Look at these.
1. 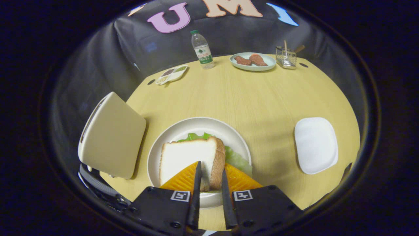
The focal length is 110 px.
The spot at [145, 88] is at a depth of 51.4 centimetres.
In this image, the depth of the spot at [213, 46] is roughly 53.8 centimetres.
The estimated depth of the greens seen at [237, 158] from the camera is 16.4 centimetres.
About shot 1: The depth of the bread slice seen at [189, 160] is 15.7 centimetres.
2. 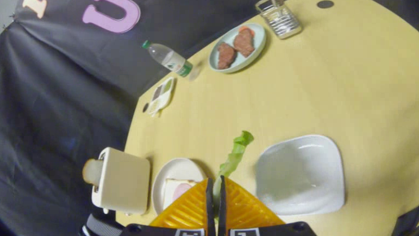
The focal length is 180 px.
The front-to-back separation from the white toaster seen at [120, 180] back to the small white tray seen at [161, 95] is 28.8 centimetres.
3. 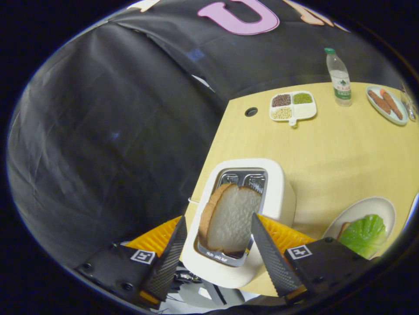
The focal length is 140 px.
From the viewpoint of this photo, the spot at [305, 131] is 33.3 centimetres away.
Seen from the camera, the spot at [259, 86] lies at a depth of 62.8 centimetres.
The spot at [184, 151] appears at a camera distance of 75.4 centimetres.
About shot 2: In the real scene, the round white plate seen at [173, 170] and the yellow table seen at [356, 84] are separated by 47.1 centimetres, point to point.
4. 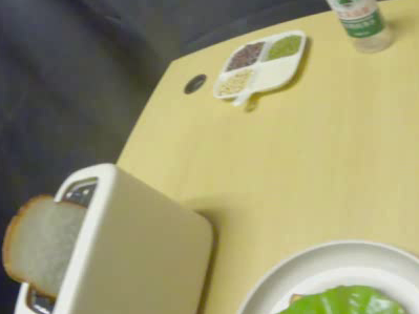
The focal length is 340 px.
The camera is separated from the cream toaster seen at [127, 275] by 28.8 centimetres.
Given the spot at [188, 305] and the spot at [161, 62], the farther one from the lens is the spot at [161, 62].
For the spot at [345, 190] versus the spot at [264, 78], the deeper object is the spot at [264, 78].
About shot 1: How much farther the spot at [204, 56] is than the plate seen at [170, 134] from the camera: 14.4 centimetres.
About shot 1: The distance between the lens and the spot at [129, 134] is 21.8 centimetres.
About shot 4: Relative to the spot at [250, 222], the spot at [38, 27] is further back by 37.7 centimetres.
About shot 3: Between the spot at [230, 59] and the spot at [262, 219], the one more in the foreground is the spot at [262, 219].
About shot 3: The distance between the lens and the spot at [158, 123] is 64.4 centimetres.
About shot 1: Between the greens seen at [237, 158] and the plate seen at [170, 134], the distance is 15.8 centimetres.
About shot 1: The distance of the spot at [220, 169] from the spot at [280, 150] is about 13.0 centimetres.
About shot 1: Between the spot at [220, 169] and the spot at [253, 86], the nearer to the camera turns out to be the spot at [220, 169].
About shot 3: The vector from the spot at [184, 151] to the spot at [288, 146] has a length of 53.3 centimetres.
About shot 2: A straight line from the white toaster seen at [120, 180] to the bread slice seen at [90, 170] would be 9.8 centimetres long.
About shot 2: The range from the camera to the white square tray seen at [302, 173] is 23.6 centimetres.
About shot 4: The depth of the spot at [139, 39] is 90.6 centimetres.
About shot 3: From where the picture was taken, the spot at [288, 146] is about 34.6 centimetres away.
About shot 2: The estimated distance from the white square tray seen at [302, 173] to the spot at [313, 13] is 50.5 centimetres.
